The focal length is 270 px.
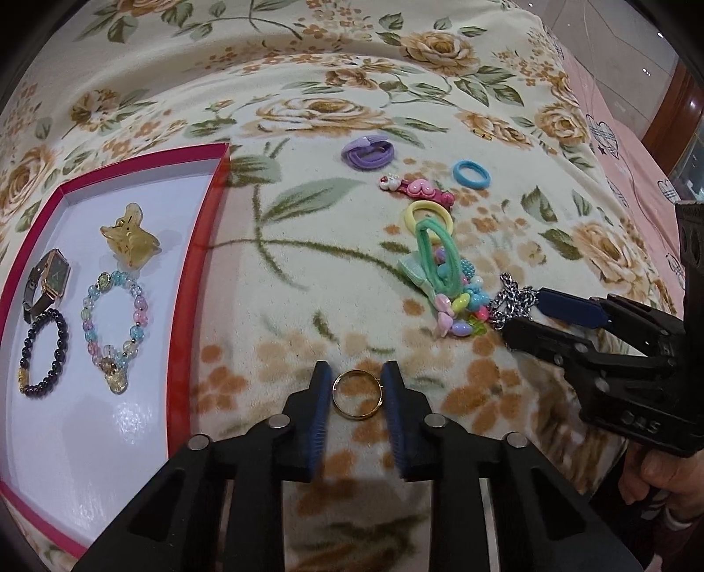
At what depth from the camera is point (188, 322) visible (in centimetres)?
11.4

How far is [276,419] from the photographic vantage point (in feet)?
0.259

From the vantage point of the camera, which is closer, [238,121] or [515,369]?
[515,369]

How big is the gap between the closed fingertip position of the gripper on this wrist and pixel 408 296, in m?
0.051

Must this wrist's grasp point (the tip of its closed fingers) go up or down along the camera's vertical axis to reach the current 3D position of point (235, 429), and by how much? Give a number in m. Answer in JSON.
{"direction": "down", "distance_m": 0.022}

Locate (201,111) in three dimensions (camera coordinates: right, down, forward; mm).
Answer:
(-193, -236, 235)

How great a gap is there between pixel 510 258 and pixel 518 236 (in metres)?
0.032

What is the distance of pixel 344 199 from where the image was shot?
0.605 feet

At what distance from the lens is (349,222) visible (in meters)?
0.174

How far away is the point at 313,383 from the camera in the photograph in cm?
10.2

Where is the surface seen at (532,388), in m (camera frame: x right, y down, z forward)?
(0.096, 0.047, 0.120)

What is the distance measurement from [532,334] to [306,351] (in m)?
0.116

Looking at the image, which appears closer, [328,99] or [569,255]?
[569,255]

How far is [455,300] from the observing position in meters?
0.134

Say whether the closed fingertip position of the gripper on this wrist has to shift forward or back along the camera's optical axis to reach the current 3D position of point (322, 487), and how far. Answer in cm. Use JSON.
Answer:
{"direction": "back", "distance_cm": 3.8}

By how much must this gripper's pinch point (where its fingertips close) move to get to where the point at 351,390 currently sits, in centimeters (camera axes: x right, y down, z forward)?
(-0.2, 0.5, -1.5)

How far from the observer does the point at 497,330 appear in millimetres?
140

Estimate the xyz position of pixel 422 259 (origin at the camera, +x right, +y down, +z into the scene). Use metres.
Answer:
(0.038, -0.024, 0.151)

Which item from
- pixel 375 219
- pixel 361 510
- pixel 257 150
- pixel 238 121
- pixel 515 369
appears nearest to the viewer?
pixel 361 510

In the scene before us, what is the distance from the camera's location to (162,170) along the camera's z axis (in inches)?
6.72

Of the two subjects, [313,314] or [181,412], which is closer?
[181,412]

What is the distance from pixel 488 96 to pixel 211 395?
66.9cm

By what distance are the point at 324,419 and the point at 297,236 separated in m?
0.113

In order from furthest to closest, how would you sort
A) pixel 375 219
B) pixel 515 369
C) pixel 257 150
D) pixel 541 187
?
pixel 541 187 > pixel 257 150 > pixel 375 219 > pixel 515 369

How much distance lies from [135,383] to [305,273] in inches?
4.53

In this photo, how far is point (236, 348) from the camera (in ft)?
0.398
